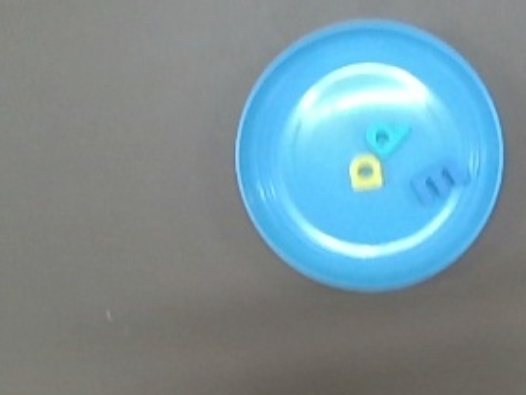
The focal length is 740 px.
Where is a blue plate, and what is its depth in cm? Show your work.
Pixel: (369, 135)
Edges: (369, 21), (369, 289)
Size in the image = 289 - 21 = 268 px
Actual size ≈ 19.8 cm
Depth = focal length · actual size / size in the image = 740 · 19.8 / 268 = 54.7 cm
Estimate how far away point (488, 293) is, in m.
0.575
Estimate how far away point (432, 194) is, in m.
0.561
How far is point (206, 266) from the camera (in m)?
0.577
